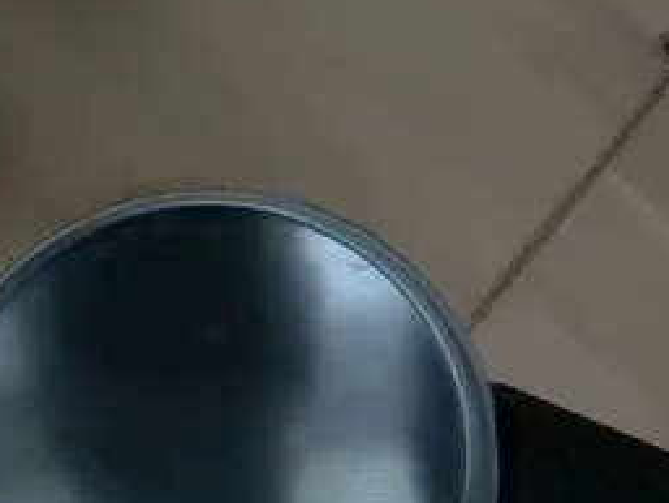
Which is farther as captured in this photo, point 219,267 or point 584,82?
point 584,82

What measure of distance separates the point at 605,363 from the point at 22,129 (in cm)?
20.7

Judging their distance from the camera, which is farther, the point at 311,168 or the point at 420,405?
the point at 311,168

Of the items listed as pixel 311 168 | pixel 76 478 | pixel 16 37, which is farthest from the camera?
pixel 311 168

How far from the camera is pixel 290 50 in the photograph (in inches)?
8.85

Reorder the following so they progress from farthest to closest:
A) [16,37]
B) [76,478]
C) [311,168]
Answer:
[311,168] → [16,37] → [76,478]

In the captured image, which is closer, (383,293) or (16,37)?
(383,293)

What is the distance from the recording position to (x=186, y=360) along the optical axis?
9.1 cm

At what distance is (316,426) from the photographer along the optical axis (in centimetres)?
9.4

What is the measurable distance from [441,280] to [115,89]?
10.2cm

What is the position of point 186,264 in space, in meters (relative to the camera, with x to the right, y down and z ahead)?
(-0.016, 0.001, 0.092)

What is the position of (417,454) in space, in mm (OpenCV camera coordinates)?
(9, 22, 96)

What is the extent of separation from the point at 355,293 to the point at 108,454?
1.28 inches

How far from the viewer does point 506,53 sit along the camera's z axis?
9.42 inches

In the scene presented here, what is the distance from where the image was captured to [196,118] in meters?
0.221

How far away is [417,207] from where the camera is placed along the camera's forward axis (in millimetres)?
238

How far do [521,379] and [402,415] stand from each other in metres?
0.213

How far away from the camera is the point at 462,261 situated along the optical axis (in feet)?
0.796

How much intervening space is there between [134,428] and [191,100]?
143 mm

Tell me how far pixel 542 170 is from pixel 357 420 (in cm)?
16.4

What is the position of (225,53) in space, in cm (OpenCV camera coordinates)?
(-2.9, -5.1, 22.1)

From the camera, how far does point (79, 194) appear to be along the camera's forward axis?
0.215 metres

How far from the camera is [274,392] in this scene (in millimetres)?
93
